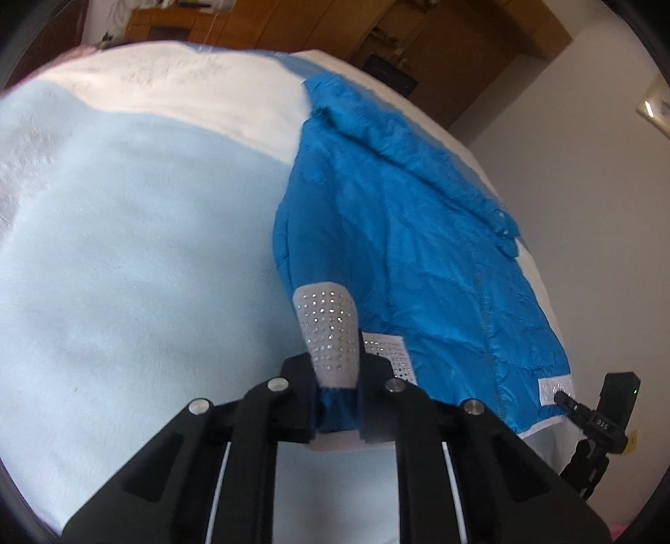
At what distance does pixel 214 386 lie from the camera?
4.19 inches

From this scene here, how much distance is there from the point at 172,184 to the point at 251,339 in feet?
0.431

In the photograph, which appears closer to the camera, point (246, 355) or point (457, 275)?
point (246, 355)

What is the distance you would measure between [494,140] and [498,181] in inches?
17.47

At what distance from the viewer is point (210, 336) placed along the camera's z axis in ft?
0.392

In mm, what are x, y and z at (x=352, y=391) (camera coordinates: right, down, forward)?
(6, 42, 83)

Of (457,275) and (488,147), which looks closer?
(457,275)

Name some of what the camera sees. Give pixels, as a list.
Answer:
- studded band (331, 330)
- blue quilted jacket (419, 251)

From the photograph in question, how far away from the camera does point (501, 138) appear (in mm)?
1427

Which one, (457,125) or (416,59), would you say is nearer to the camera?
(416,59)

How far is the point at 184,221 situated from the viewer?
14.7 centimetres

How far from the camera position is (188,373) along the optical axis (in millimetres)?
103

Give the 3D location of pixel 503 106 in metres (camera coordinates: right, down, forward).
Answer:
(1.407, -1.387, 1.443)

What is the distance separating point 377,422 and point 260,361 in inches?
3.17

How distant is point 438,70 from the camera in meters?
1.672

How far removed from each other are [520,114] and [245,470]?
2262 mm

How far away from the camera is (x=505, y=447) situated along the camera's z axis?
45mm

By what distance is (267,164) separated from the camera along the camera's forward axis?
220 mm
